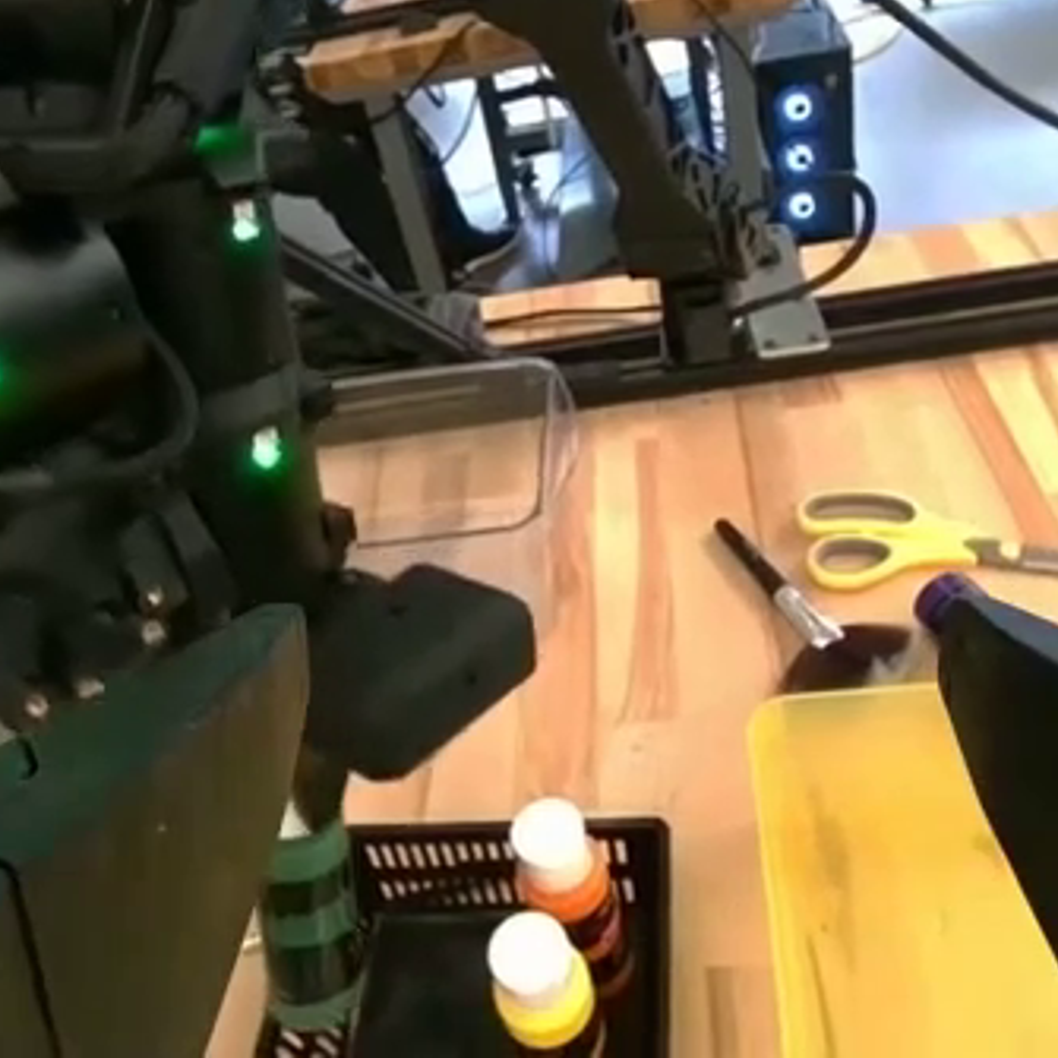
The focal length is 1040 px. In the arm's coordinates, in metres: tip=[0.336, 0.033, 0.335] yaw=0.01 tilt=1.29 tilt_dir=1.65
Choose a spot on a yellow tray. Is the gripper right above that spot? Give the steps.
Yellow tray: at (907, 942)
Where the gripper would land: below the picture
Offset right in the picture ~ 0.053 m
Offset up in the picture ~ 0.145 m
Picture right, in the arm's axes = (cos(yaw), sin(yaw)) = (cos(0.01), sin(0.01)) = (1.000, 0.010)
Picture up, in the arm's axes = (-sin(yaw), cos(yaw)) = (-0.010, 1.000)
Move = offset right * picture right + offset up * picture up = 0.053 * (1.000, 0.010) + 0.145 * (-0.010, 1.000) = (0.052, 0.146) m
Target = tip + move = (0.336, 0.033) + (0.052, 0.146) = (0.388, 0.179) m
Length of the move = sqrt(0.052**2 + 0.146**2) = 0.155 m
Lined up (within 0.02 m)? 0.155 >= 0.02, so no
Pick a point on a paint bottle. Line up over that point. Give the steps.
Paint bottle: at (563, 866)
Where the gripper would land: below the picture
Offset right in the picture ~ -0.068 m
Offset up in the picture ~ 0.138 m
Picture right, in the arm's axes = (cos(yaw), sin(yaw)) = (cos(0.01), sin(0.01)) = (1.000, 0.010)
Picture up, in the arm's axes = (-sin(yaw), cos(yaw)) = (-0.010, 1.000)
Move = offset right * picture right + offset up * picture up = -0.068 * (1.000, 0.010) + 0.138 * (-0.010, 1.000) = (-0.069, 0.137) m
Target = tip + move = (0.336, 0.033) + (-0.069, 0.137) = (0.267, 0.170) m
Length of the move = sqrt((-0.069)**2 + 0.137**2) = 0.153 m
Lined up before the move (within 0.02 m)? 0.153 >= 0.02, so no
